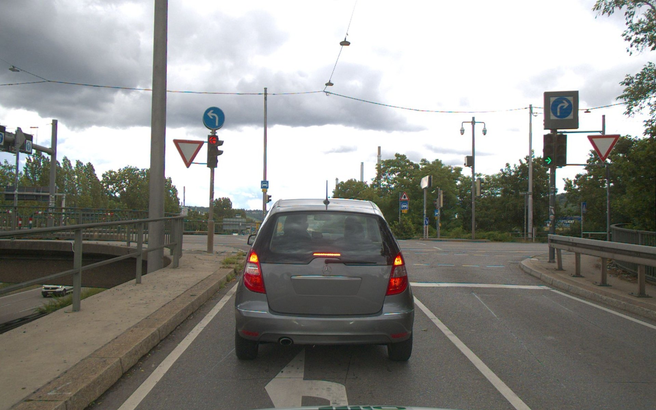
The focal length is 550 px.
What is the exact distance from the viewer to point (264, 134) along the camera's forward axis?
46376mm

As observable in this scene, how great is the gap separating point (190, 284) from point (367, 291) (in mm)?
5016

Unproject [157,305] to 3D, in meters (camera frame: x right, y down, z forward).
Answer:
(-2.28, 1.29, 7.15)

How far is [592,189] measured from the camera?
4895 cm

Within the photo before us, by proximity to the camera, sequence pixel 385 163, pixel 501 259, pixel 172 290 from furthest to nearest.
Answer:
pixel 385 163
pixel 501 259
pixel 172 290

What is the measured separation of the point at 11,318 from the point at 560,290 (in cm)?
4435

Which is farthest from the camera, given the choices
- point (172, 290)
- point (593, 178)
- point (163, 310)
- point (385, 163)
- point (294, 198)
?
point (385, 163)

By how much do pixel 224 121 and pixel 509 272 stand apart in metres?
8.52

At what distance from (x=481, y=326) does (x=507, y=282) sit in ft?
16.1

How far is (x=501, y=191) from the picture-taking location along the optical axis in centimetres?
5455

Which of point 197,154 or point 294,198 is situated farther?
point 197,154

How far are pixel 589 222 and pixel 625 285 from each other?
3812 centimetres

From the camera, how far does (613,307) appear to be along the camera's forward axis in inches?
349

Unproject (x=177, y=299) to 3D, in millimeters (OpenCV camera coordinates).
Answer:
(-2168, 1306, 7698)

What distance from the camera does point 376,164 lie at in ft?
252

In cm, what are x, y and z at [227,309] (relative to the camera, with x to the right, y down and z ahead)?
(-155, 150, 806)

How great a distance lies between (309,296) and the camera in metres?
5.16

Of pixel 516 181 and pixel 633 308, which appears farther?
pixel 516 181

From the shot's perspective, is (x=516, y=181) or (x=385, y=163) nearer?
(x=516, y=181)

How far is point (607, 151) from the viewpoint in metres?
15.3

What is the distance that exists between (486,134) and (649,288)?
20.9 meters

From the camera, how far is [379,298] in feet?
16.7

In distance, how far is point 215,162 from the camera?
15.0 meters
